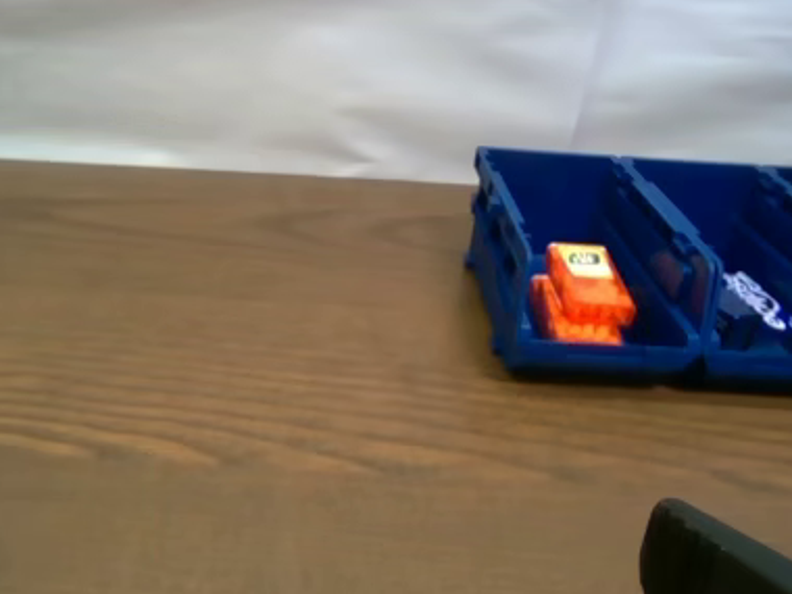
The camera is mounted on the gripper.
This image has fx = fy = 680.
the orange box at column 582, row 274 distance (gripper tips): 349 millimeters
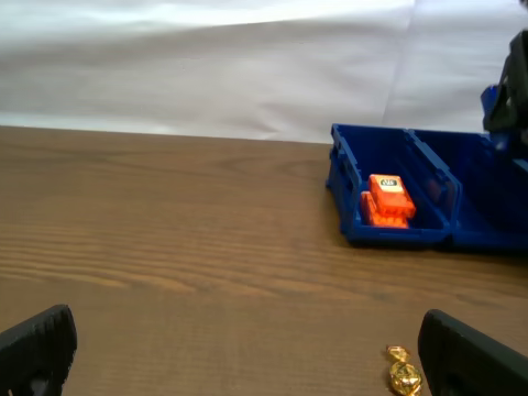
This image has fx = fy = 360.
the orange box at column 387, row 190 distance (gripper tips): 349 millimeters
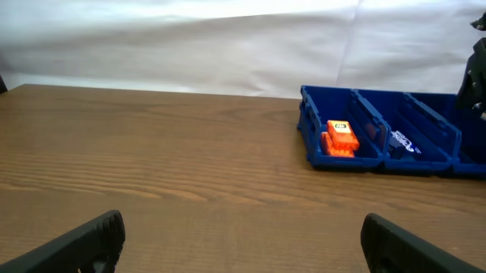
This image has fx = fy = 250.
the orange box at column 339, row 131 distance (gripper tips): 349 millimeters
